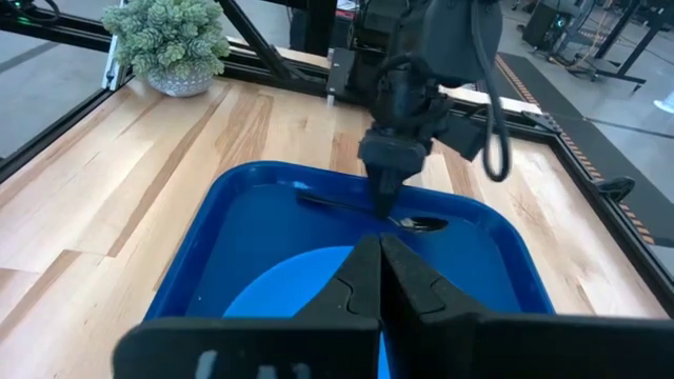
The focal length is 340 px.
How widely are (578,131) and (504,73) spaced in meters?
1.067

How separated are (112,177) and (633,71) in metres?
5.645

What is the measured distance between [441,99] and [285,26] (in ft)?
2.542

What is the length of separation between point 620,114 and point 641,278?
12.445 feet

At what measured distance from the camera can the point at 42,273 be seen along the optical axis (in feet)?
0.913

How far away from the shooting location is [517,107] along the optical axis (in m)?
0.694

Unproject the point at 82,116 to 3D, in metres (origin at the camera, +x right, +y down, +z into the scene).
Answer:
(-0.331, -0.098, 0.432)

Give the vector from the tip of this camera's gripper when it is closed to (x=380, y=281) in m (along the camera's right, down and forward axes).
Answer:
(-0.002, 0.001, -0.033)

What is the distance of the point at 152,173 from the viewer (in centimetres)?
38.5

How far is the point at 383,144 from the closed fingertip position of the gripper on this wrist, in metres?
0.217

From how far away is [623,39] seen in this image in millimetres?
4243

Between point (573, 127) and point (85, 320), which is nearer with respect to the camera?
point (85, 320)

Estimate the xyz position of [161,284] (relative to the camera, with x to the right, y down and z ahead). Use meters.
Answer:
(-0.142, 0.072, 0.266)

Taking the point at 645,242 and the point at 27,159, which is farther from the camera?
the point at 645,242

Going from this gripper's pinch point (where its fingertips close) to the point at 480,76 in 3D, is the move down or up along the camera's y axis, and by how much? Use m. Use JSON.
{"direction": "up", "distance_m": 0.109}

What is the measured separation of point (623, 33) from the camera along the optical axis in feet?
13.927

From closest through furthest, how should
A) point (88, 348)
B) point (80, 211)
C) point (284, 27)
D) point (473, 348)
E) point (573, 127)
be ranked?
point (473, 348)
point (88, 348)
point (80, 211)
point (284, 27)
point (573, 127)

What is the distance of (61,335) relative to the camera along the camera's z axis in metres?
0.248

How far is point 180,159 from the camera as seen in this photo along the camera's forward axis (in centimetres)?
41.1

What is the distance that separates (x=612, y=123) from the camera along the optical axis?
306.2cm

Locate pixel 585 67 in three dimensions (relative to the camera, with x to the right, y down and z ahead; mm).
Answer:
(2883, -1482, 4011)

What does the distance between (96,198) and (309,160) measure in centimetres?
24.1

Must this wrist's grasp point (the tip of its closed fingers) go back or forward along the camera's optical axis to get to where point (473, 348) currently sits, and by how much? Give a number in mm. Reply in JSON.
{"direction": "back", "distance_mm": 68}

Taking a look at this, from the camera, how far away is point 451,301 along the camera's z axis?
6.3 cm

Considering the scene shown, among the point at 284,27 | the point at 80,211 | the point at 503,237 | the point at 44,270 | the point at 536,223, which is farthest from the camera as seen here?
the point at 284,27

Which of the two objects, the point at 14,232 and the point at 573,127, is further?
the point at 573,127

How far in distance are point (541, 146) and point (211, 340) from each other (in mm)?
702
